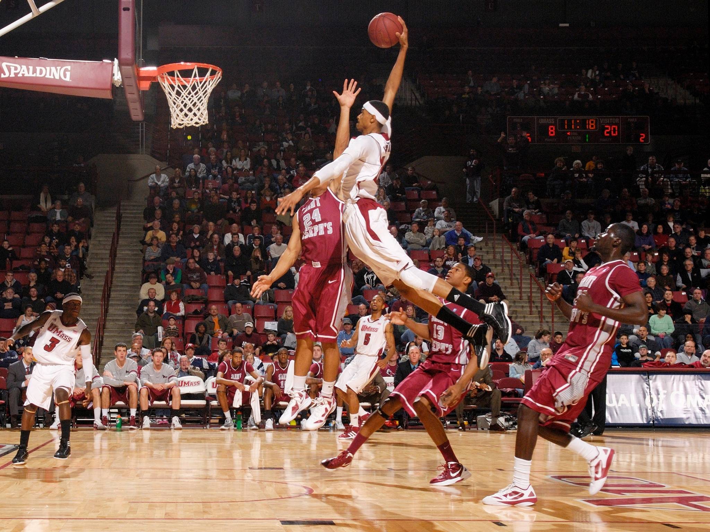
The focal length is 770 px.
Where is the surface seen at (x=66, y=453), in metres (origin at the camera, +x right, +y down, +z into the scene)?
(-2.95, 1.92, 7.89)

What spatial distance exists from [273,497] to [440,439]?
163 centimetres

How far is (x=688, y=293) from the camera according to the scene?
16.5 m

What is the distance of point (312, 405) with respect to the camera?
7.45 metres

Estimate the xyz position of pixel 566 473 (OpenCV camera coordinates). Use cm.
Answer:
(198, 194, 720)

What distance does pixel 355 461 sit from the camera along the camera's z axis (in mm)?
7926

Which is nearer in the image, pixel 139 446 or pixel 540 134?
pixel 139 446

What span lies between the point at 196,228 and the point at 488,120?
1051 cm

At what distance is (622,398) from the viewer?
41.8 feet

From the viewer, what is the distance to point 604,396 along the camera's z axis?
11.9 m

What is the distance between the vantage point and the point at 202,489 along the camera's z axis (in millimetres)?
5863

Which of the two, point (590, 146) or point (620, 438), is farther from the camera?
point (590, 146)

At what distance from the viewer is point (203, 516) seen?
479 cm

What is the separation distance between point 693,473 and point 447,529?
385 centimetres

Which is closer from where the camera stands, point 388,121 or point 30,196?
point 388,121

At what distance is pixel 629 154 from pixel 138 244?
13436mm

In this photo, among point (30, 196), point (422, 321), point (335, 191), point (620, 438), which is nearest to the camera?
point (335, 191)

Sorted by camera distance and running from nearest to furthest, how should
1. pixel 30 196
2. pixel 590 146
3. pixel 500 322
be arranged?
pixel 500 322 → pixel 30 196 → pixel 590 146

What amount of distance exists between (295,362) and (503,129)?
18.1m

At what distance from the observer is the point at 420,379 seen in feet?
21.8

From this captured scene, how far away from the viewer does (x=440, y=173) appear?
74.7ft

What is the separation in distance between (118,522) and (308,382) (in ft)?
24.6

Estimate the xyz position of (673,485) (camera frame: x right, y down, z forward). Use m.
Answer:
(2.68, 1.85, 6.50)
